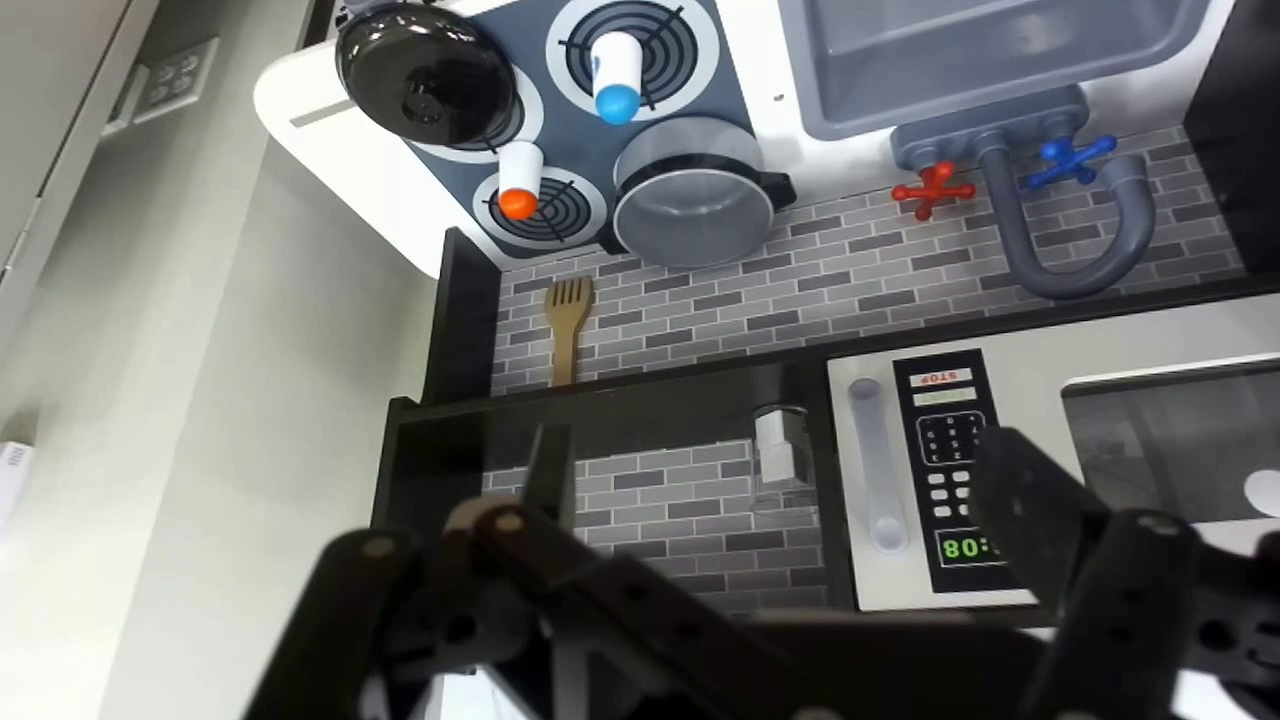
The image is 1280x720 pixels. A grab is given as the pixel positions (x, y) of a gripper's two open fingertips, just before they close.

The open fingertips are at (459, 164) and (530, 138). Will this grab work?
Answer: No

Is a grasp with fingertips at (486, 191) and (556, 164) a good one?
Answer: Yes

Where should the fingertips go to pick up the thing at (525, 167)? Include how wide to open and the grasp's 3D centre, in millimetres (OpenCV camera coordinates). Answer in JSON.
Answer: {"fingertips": [[488, 173], [552, 182]], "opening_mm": 50, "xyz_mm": [-94, -147, 581]}

